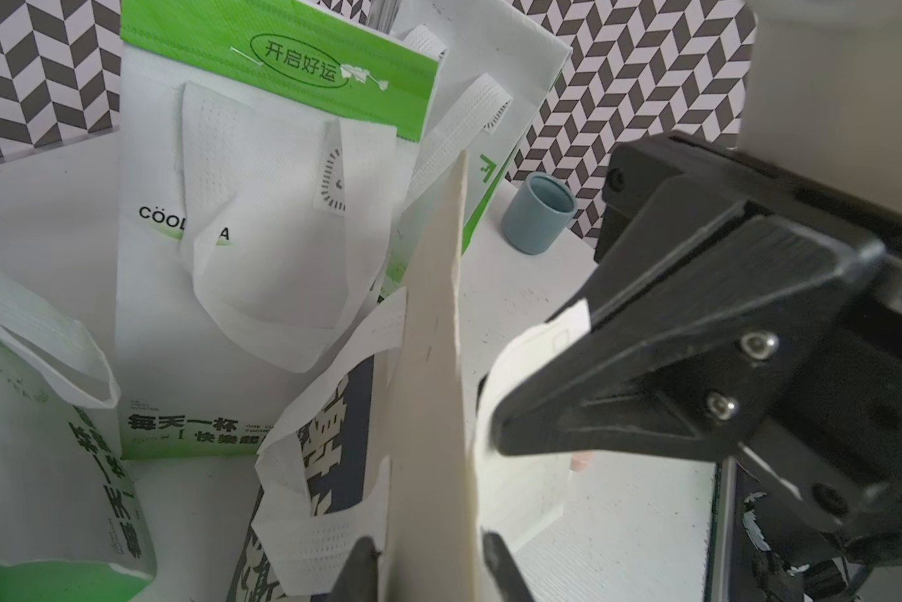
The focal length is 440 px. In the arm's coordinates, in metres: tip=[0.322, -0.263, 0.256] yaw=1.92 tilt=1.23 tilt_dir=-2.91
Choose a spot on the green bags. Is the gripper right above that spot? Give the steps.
Green bags: at (256, 177)
Where the gripper would land: (409, 547)
Error right in the picture ≈ -0.058 m
Error up in the picture ≈ 0.127 m
Picture right, in the arm's axes = (cos(yaw), sin(yaw)) = (cos(1.92), sin(1.92)) = (-0.342, 0.940)
Picture up, in the arm's axes = (-sin(yaw), cos(yaw)) = (-0.940, -0.342)
Move = error right · picture right + error up · picture up = -0.058 · (-0.342, 0.940) + 0.127 · (-0.940, -0.342) = (-0.100, -0.098) m
Goal = tip + move = (0.322, -0.263) + (-0.100, -0.098) = (0.222, -0.361) m
Length of the move = √((-0.100)² + (-0.098)²) = 0.140 m
Lined up (within 0.02 m)? 0.140 ≥ 0.02, so no
